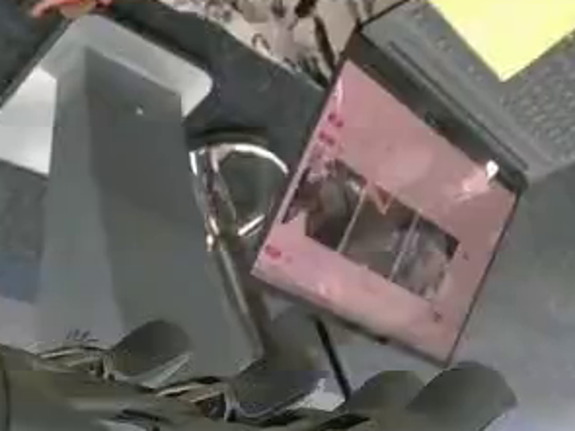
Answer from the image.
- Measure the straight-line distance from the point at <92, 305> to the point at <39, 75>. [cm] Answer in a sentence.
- The point at <92, 305> and the point at <39, 75> are 39.5 cm apart.
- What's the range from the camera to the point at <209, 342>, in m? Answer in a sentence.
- The point at <209, 342> lies at roughly 1.067 m from the camera.
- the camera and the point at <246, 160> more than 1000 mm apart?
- yes
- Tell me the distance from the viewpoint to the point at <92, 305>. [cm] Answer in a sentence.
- The z-distance from the camera to the point at <92, 305> is 102.0 cm.
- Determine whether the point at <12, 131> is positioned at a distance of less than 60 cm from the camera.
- no
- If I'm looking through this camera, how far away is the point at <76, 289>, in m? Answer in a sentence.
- Seen from the camera, the point at <76, 289> lies at a depth of 1.050 m.
